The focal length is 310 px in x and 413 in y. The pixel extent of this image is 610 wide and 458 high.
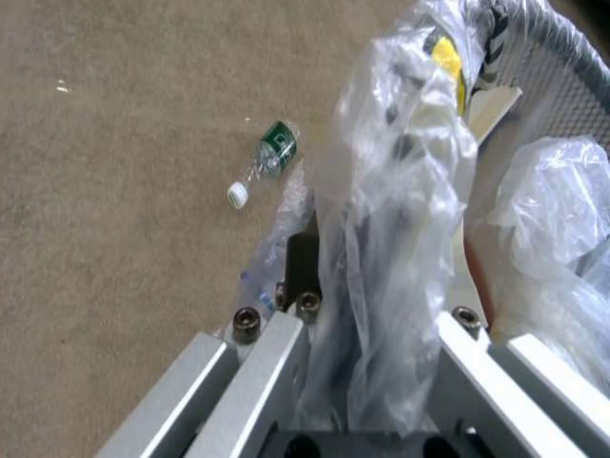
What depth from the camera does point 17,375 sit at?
35.7 centimetres

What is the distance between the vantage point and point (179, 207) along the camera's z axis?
0.490 metres

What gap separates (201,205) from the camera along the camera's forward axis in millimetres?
505

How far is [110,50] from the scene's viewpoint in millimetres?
532

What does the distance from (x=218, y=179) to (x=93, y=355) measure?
0.853 feet

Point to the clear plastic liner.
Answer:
(393,210)

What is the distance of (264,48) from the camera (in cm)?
66.4

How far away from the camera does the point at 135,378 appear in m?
0.395

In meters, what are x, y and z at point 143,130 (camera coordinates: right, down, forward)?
(-0.265, -0.120, 0.509)

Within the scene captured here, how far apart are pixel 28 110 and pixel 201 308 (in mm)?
343

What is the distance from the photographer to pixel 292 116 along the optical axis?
0.623 meters

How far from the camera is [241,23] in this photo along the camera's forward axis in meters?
0.664

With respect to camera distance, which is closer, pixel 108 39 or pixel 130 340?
pixel 130 340

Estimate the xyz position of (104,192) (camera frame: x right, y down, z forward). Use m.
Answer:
(-0.297, -0.039, 0.459)

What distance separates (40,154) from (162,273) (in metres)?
0.218

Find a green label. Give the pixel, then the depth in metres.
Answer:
[279,141], 0.566 metres

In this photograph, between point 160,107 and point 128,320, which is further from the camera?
point 160,107

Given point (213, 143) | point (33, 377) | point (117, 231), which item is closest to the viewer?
point (33, 377)

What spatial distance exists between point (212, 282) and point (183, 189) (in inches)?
4.95
